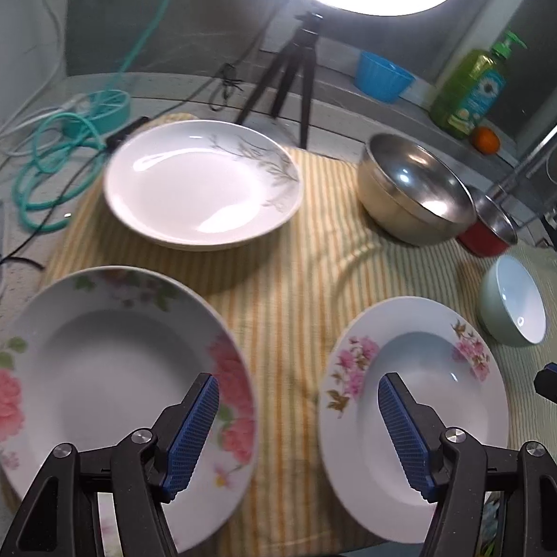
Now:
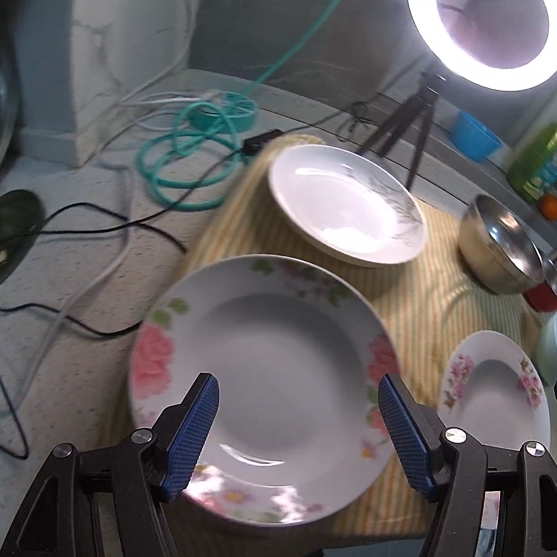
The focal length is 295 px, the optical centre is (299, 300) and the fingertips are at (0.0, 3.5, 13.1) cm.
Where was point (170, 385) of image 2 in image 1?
[24, 424]
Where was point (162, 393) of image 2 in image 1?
[18, 433]
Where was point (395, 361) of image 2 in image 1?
[243, 365]
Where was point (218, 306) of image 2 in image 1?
[52, 336]
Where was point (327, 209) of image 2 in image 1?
[179, 194]
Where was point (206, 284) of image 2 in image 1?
[37, 316]
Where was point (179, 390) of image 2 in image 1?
[33, 427]
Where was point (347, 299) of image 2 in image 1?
[177, 299]
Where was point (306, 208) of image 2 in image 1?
[149, 200]
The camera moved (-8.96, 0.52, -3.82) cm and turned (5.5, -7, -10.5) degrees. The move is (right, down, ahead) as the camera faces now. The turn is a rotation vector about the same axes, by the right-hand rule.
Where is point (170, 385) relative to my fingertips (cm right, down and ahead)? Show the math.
Match in image 1: (24, 424)
Lens distortion: too large to triangulate
Depth ≈ 16.0 cm
Right of the camera ≈ -7.8 cm
Down from the camera ≈ 5.2 cm
From the fingertips = (right, down, depth) − fingertips = (-7.8, 5.2, 16.0) − (0.0, 3.5, 13.1) = (-7.8, 1.7, 2.9) cm
Between the fingers? no
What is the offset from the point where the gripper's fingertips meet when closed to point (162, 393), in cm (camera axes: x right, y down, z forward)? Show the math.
Match in image 1: (18, 433)
Lens distortion: too large to triangulate
Depth ≈ 15.3 cm
Right of the camera ≈ -8.0 cm
Down from the camera ≈ 5.4 cm
From the fingertips = (right, down, depth) − fingertips = (-8.0, 5.4, 15.3) − (0.0, 3.5, 13.1) = (-8.0, 1.9, 2.2) cm
Between the fingers? no
